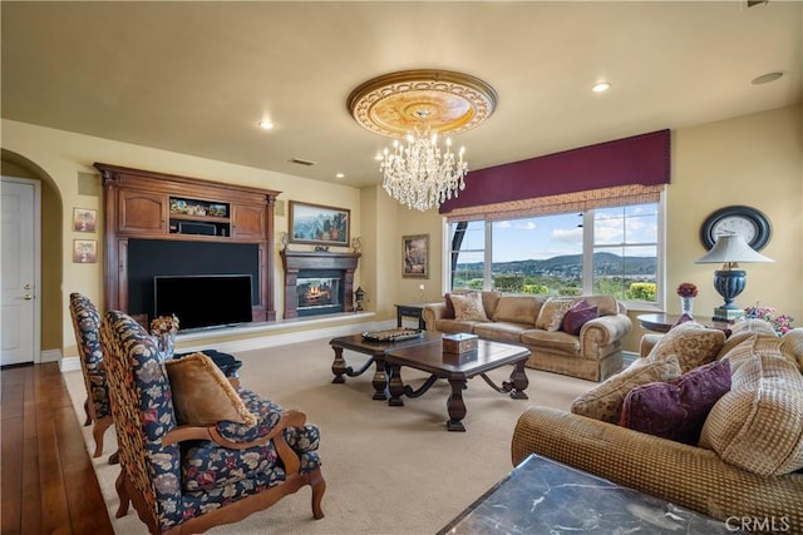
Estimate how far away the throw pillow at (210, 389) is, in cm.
150.0
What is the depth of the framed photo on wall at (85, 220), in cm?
455.9
